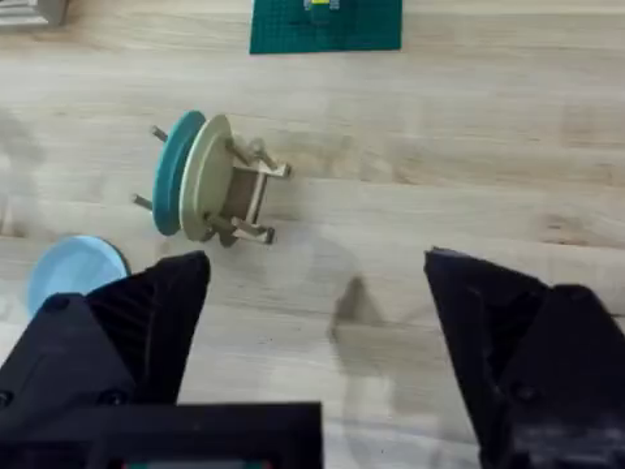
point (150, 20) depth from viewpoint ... 54.8 cm
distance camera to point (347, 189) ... 46.9 cm
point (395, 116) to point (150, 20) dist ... 30.9 cm
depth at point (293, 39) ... 50.6 cm
